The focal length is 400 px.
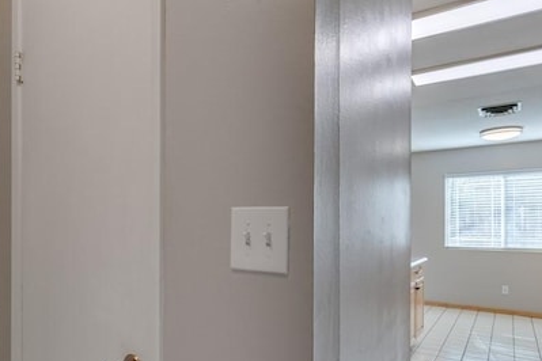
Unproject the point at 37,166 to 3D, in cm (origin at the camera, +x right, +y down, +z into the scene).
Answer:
(-75, -5, 122)

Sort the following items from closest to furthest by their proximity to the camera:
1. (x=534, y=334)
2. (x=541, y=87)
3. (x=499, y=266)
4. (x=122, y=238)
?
(x=122, y=238) < (x=541, y=87) < (x=534, y=334) < (x=499, y=266)

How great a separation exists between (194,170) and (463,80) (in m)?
3.29

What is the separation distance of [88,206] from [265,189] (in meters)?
0.58

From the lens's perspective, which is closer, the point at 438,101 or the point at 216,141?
the point at 216,141

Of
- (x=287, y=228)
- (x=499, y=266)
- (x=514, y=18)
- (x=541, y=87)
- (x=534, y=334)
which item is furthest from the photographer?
(x=499, y=266)

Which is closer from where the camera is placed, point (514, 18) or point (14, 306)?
point (14, 306)

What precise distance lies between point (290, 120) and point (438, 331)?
17.3 ft

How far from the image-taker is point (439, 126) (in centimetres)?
523

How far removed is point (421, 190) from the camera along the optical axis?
708cm

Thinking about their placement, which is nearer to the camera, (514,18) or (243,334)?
(243,334)

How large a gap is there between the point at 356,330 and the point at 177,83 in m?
0.71

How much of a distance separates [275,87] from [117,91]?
479 mm

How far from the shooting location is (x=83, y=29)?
1.12m

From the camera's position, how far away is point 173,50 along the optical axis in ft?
3.00

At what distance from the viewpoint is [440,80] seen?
3512mm

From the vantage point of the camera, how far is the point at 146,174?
0.93 metres

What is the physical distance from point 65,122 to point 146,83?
1.22ft

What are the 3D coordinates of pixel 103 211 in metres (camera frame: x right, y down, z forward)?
(-0.45, 0.08, 1.02)

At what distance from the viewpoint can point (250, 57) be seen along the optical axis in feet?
2.62

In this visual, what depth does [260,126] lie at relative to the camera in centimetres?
78

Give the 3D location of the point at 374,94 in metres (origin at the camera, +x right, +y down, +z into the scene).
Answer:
(0.28, -0.24, 1.21)

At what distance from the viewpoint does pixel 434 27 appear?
2.57 meters
